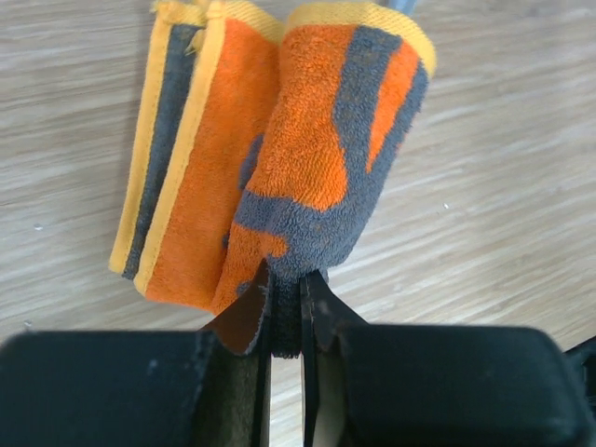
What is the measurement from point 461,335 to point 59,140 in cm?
16.6

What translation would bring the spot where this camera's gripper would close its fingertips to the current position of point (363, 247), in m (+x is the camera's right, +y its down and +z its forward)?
(0.039, -0.006, 0.055)

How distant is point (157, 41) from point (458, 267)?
20.5cm

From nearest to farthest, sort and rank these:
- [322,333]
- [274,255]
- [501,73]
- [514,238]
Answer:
[322,333], [274,255], [501,73], [514,238]

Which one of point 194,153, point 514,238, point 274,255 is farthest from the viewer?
point 514,238

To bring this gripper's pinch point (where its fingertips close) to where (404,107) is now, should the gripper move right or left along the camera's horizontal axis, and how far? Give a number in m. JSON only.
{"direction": "right", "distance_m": 0.042}

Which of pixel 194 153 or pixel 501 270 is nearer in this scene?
pixel 194 153

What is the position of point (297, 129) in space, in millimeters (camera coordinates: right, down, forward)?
(0, -34, 129)

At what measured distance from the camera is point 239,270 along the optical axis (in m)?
0.142

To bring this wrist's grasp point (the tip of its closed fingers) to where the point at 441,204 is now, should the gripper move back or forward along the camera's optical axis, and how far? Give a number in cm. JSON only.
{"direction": "forward", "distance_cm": 6.7}

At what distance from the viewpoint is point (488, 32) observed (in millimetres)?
205

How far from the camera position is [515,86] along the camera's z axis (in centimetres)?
21.8

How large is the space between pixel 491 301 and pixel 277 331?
18.7 cm

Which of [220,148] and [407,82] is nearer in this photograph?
[407,82]

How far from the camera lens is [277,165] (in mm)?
131

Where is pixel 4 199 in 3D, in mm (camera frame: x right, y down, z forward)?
(-118, -10, 145)

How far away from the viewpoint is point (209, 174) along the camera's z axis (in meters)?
0.153

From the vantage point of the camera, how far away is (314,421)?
67 mm

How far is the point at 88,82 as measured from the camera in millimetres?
147

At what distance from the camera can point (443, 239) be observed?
0.222m

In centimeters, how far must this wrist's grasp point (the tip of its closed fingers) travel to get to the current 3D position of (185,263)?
4.5

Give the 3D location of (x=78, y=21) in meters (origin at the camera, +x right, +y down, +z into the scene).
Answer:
(-0.086, -0.080, 0.142)

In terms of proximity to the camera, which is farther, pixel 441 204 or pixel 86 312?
pixel 441 204

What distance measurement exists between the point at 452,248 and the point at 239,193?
0.464ft

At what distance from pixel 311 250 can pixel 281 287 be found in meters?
0.016

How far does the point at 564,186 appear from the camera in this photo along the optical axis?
0.813 feet

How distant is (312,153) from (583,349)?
30.0cm
